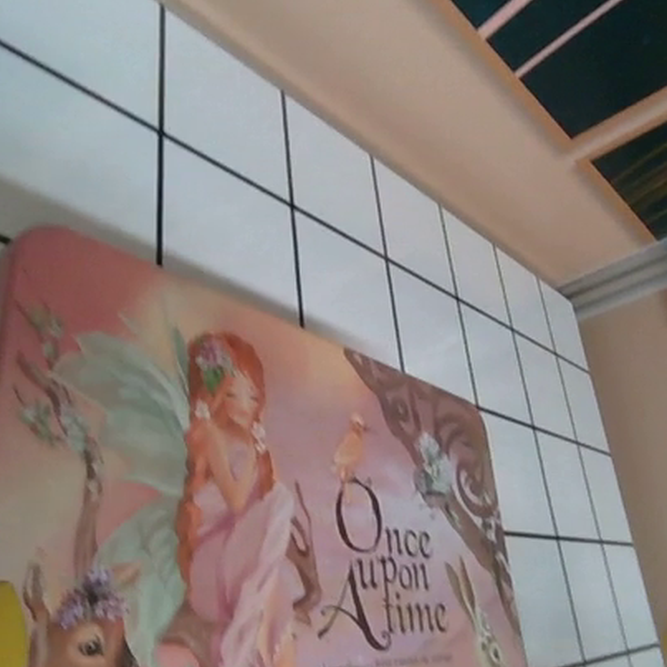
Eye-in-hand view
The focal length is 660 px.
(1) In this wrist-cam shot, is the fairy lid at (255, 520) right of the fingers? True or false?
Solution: false
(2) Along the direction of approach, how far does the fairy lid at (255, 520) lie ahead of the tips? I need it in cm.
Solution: Around 9.3 cm to go.
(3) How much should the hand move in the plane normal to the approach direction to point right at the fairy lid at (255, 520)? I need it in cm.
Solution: You'd move 2.7 cm left and 5.9 cm down.
